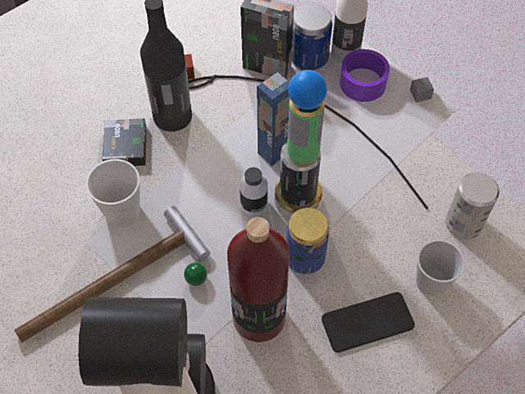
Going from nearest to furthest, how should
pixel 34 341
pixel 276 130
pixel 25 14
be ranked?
pixel 34 341, pixel 276 130, pixel 25 14

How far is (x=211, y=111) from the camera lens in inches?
59.63

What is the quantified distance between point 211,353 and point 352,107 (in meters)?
0.559

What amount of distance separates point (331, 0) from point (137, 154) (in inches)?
56.30

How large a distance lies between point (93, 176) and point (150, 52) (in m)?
0.230

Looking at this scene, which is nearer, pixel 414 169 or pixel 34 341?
pixel 34 341

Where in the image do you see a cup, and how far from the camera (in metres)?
(438,267), 1.329 metres

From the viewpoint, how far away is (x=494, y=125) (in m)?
2.376

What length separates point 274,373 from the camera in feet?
4.091

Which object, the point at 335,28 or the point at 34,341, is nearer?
the point at 34,341

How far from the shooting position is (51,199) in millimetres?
1414

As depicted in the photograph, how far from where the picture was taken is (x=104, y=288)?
1301 millimetres

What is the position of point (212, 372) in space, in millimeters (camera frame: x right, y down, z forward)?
(-81, 280, 1248)

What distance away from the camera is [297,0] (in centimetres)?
264.7

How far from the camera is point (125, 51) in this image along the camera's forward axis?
1.593 meters

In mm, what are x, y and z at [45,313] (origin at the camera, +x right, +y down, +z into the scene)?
(-354, 190, 1271)

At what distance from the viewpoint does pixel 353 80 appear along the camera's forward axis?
149.1 cm

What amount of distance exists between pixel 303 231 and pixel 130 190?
0.342 meters
